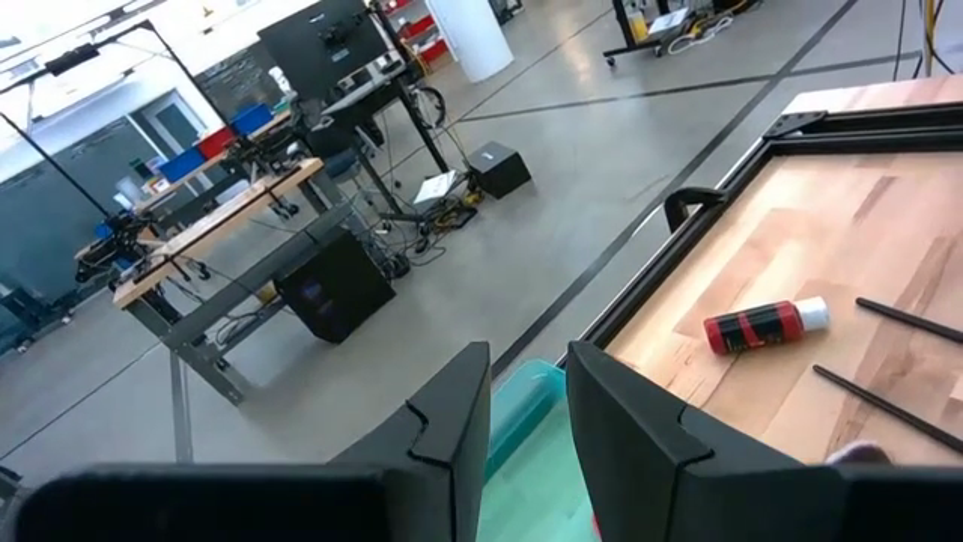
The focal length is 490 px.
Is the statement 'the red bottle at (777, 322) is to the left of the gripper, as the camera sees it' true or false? false
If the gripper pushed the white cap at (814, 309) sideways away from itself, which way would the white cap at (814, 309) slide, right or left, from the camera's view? right
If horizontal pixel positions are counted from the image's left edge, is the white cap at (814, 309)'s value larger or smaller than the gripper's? larger
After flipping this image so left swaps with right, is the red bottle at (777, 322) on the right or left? left
